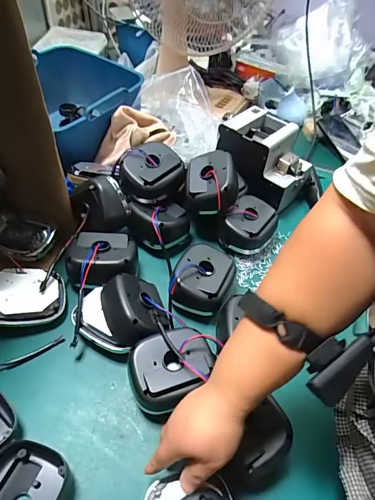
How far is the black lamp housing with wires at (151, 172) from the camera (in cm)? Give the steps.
Endpoints: (118, 172), (185, 172)
Physical span ≈ 12.4 cm
Span in pixels = 185 - 118 = 67 px
Focal length ≈ 350 px
Depth = focal length × physical span / span in pixels = 350 × 12.4 / 67 = 64.8 cm
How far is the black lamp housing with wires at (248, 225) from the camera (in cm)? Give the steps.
Endpoints: (266, 202), (230, 250)
Physical span ≈ 11.6 cm
Span in pixels = √((266 - 230)² + (250 - 202)²) = 60 px
Depth = focal length × physical span / span in pixels = 350 × 11.6 / 60 = 67.7 cm
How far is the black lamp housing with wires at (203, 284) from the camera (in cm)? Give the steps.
Endpoints: (214, 246), (190, 314)
Physical span ≈ 11.9 cm
Span in pixels = √((214 - 190)² + (314 - 246)²) = 72 px
Depth = focal length × physical span / span in pixels = 350 × 11.9 / 72 = 57.8 cm
